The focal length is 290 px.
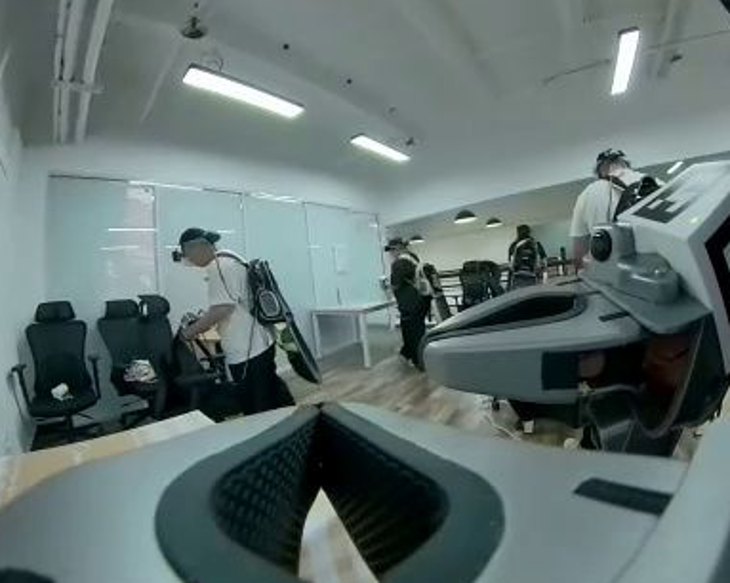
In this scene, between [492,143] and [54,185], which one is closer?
[54,185]

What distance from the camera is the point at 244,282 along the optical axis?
5.215 feet

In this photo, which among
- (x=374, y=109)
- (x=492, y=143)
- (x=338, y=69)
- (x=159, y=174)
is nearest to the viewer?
(x=159, y=174)

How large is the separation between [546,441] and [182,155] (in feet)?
13.36

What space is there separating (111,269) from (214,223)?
1.25m

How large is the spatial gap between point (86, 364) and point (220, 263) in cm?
169.3

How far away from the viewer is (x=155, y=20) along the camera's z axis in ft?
4.41

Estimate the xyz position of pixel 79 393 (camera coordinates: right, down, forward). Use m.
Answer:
(-2.093, 0.842, 1.457)

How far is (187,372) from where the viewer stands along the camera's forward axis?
1.54m

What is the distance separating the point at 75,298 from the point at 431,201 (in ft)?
17.49

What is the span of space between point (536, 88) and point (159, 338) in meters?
5.67

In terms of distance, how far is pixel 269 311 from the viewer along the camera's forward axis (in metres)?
1.58

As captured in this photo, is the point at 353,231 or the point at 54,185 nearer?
the point at 54,185

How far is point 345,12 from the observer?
2.09m

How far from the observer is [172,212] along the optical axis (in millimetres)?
2504

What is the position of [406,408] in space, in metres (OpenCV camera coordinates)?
(0.366, 0.975, 2.354)

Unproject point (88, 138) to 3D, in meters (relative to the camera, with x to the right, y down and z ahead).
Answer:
(-2.542, -1.443, 1.687)

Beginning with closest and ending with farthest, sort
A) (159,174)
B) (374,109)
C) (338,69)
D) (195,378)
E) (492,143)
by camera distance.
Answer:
(195,378) < (159,174) < (338,69) < (374,109) < (492,143)

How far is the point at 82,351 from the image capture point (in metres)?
1.63

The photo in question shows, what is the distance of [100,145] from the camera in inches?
70.65

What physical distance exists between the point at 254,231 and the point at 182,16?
97.30 inches

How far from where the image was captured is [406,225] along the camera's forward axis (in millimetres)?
5743

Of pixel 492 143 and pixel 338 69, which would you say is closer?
pixel 338 69
